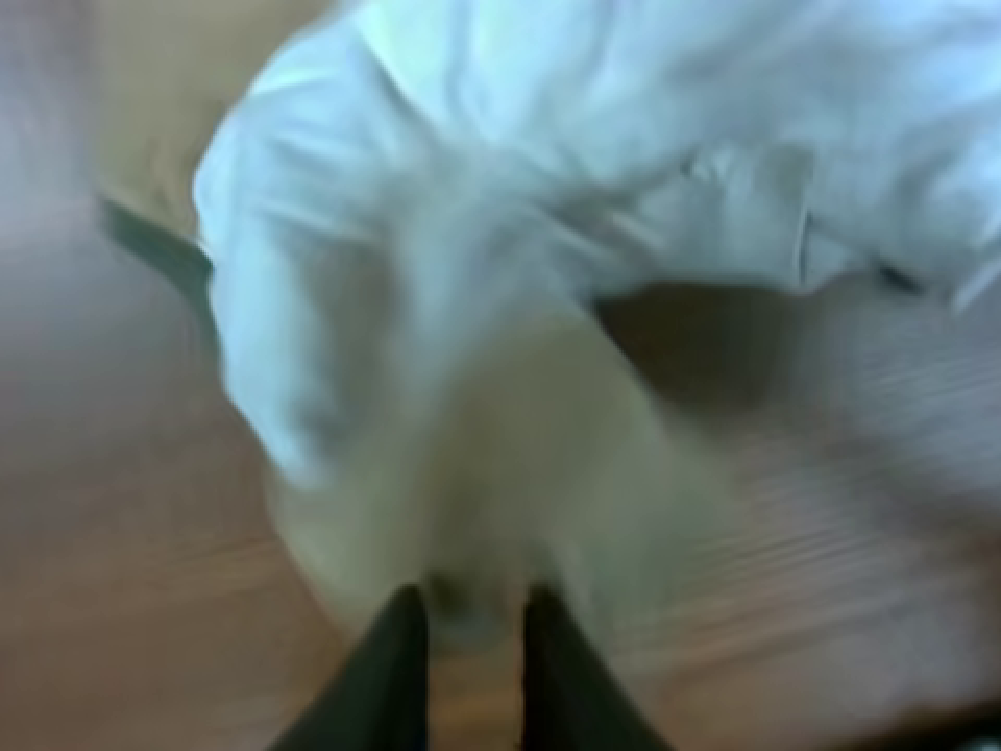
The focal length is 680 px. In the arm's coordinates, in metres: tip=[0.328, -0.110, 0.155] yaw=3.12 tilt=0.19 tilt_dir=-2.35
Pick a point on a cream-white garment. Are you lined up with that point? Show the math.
Cream-white garment: pixel (491, 159)
Where the gripper would land: (420, 327)
Offset right in the picture ≈ 0.026 m
Offset up in the picture ≈ 0.060 m
Picture right, in the arm's axes = (cos(yaw), sin(yaw)) = (cos(3.12), sin(3.12)) = (-1.000, 0.022)
Picture up, in the arm's axes = (-sin(yaw), cos(yaw)) = (-0.022, -1.000)
Move = offset right × picture right + offset up × picture up = 0.026 × (-1.000, 0.022) + 0.060 × (-0.022, -1.000) = (-0.027, -0.059) m
Goal = tip + move = (0.328, -0.110) + (-0.027, -0.059) = (0.301, -0.169) m
Distance to move = √((-0.027)² + (-0.059)²) = 0.065 m
Lined up (within 0.02 m)? 0.065 ≥ 0.02, so no
